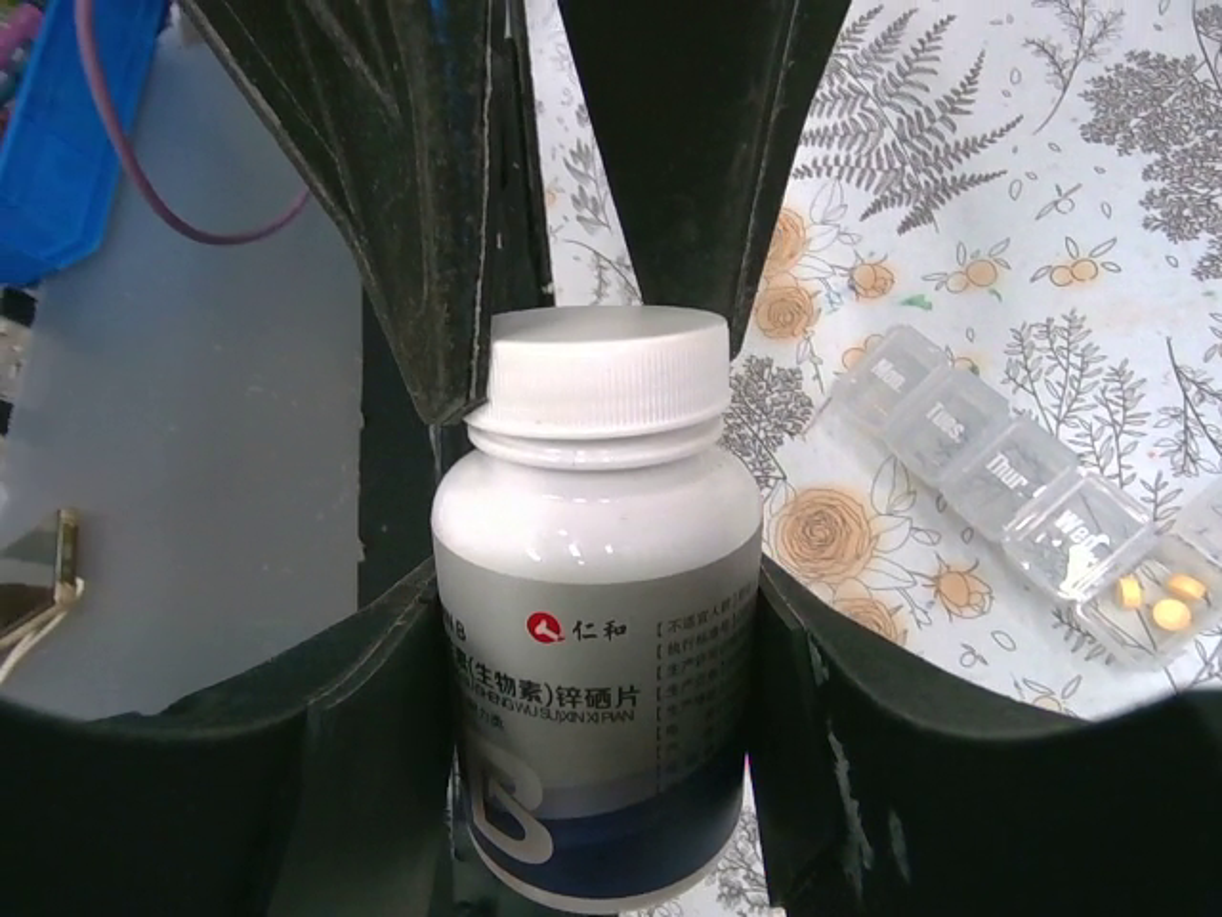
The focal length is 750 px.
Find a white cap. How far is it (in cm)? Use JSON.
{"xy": [579, 371], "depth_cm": 9.2}
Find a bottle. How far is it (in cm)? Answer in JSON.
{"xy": [596, 526], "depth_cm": 9.6}
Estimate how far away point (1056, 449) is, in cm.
25.4
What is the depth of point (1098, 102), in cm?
31.1
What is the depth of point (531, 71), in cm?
47.4
